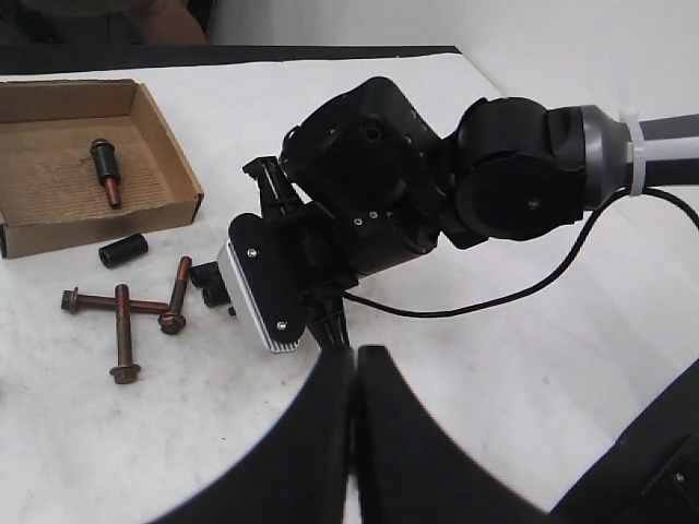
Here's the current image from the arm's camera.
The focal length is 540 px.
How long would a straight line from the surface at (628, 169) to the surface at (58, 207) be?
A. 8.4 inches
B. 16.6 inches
B. 16.6 inches
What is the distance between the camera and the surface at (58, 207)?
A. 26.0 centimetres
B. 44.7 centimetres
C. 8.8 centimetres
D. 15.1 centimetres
B. 44.7 centimetres
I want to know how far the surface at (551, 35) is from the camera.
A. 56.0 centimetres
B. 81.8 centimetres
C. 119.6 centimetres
B. 81.8 centimetres
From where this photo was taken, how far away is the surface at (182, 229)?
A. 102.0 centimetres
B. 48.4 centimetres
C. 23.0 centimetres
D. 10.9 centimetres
B. 48.4 centimetres
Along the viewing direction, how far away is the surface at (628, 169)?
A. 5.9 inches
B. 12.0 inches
B. 12.0 inches
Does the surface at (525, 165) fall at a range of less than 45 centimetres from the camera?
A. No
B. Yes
B. Yes
